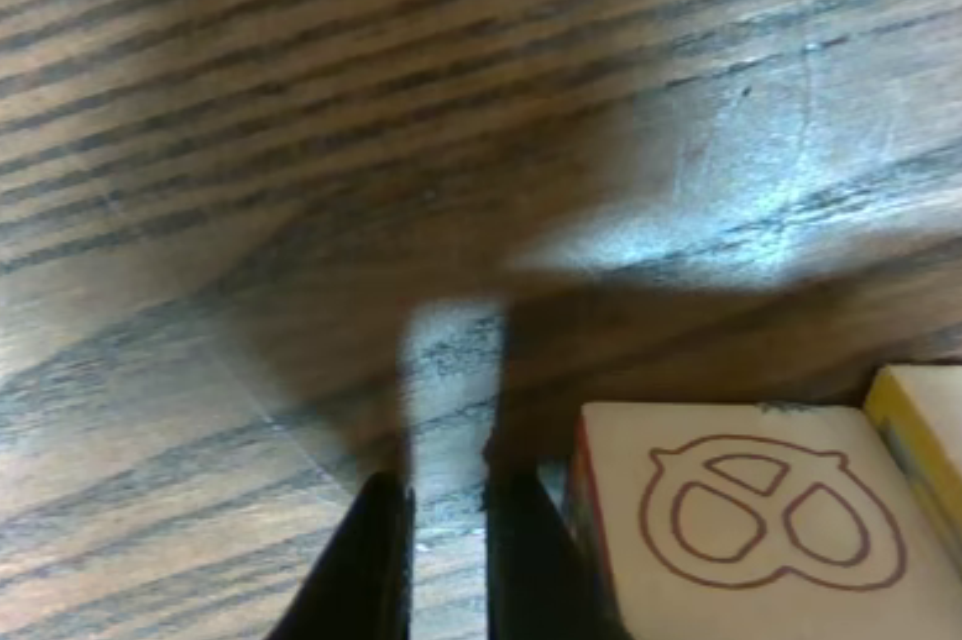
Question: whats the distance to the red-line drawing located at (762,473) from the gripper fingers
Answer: 1.5 inches

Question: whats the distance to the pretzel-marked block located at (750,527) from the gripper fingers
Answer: 1.5 inches

